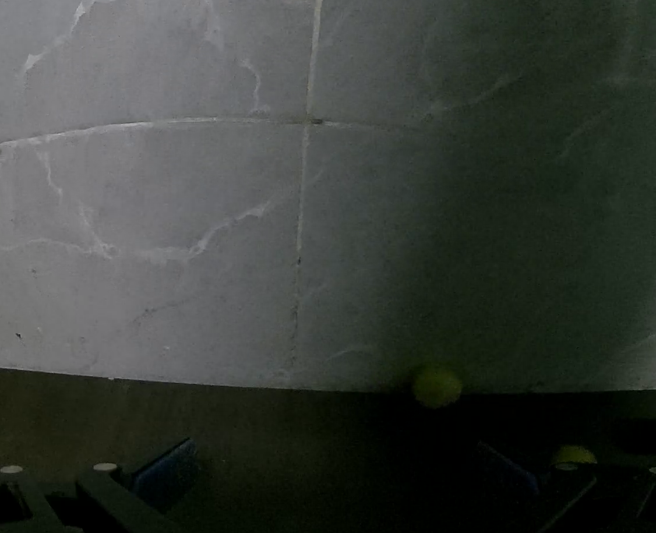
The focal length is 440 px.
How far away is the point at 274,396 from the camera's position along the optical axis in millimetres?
226

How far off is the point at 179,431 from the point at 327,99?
171 mm

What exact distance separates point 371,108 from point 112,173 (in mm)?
112

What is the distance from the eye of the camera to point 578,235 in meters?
0.196

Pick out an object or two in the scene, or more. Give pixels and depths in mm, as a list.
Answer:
- dark mat (39,416): 193 mm

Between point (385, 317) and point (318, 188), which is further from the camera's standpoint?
point (385, 317)

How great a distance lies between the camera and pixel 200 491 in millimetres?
173

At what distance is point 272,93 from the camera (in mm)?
158

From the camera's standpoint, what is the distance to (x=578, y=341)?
0.235 meters

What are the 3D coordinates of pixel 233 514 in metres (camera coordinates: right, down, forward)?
(-0.043, 0.108, 0.165)

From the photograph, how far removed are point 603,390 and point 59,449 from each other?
357mm

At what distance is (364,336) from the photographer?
0.732 ft

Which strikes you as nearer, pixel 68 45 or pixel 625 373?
pixel 68 45

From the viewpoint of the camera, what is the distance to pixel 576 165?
0.176 metres

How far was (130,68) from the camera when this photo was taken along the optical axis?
146 mm

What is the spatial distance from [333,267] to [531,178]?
0.101m

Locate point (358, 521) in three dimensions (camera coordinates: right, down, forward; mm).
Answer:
(13, 112, 167)

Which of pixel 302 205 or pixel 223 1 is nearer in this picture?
pixel 223 1
